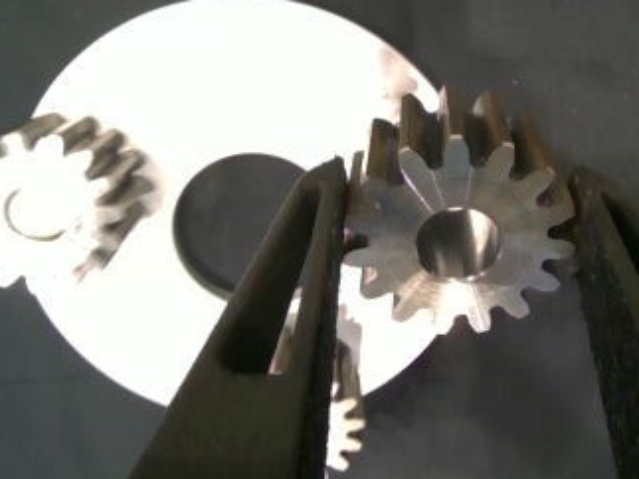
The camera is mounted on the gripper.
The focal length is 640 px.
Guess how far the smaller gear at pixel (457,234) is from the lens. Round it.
I'd say 11 cm.

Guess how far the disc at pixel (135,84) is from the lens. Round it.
I'd say 18 cm.

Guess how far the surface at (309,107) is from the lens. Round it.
I'd say 19 cm.

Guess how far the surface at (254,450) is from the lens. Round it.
I'd say 7 cm.

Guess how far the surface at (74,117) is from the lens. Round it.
I'd say 19 cm.

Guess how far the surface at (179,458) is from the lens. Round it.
I'd say 7 cm.

